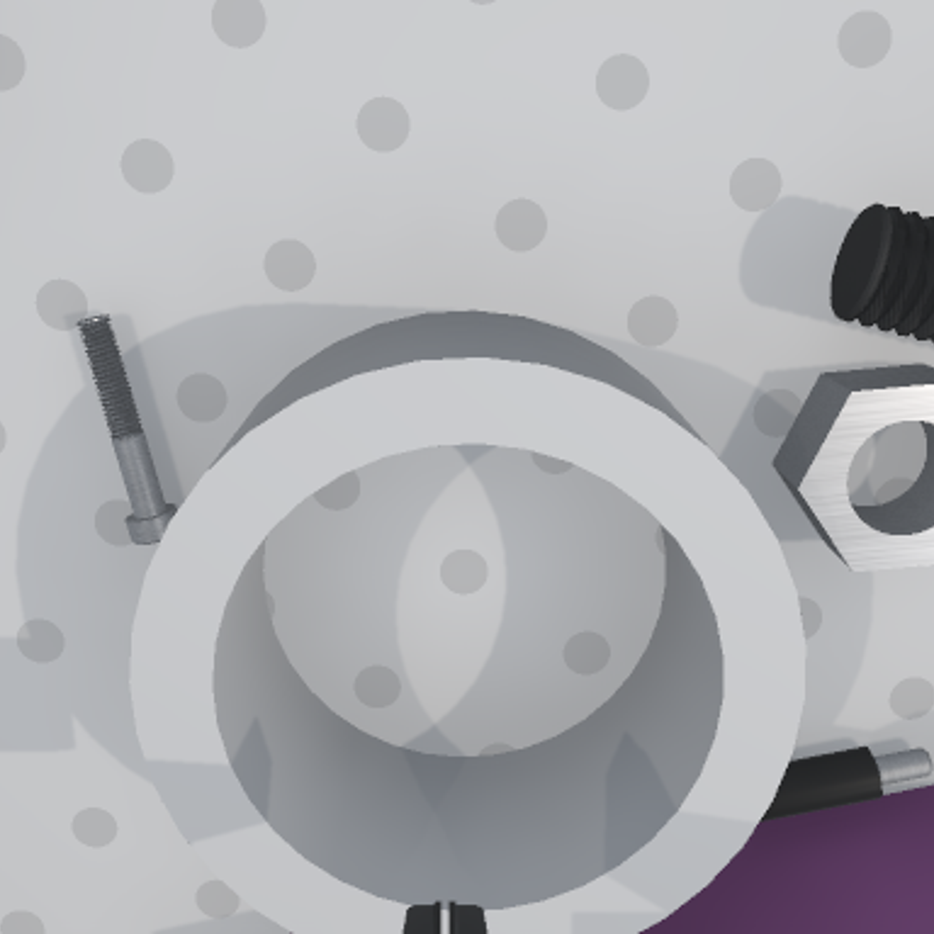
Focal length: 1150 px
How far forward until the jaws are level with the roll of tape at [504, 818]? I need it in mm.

Roughly 57 millimeters

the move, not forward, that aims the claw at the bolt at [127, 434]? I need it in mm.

Left by 56 millimeters; up by 42 millimeters

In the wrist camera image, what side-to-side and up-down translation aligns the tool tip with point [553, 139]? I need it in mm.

Right by 19 millimeters; up by 92 millimeters

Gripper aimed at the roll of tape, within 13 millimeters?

No

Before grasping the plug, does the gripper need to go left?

No

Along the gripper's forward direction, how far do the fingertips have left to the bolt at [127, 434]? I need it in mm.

Roughly 76 millimeters

